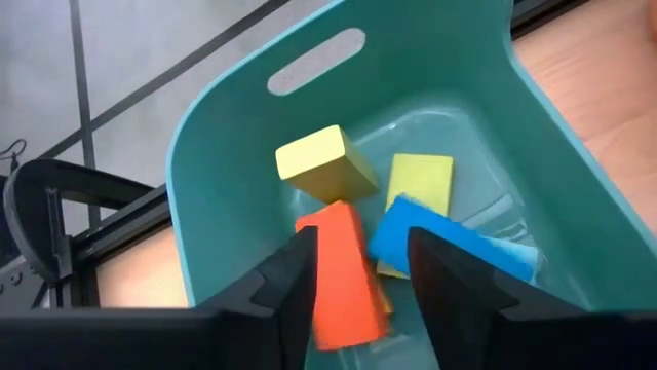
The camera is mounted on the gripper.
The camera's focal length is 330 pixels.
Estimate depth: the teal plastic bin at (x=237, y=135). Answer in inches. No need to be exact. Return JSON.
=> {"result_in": 6}
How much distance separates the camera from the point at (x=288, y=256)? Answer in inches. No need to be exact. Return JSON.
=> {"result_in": 3}
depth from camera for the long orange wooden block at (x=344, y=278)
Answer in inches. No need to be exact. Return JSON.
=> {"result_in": 6}
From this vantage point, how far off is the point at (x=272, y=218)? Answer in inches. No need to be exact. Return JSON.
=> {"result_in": 7}
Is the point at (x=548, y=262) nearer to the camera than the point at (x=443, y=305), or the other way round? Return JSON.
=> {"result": "point at (x=443, y=305)"}
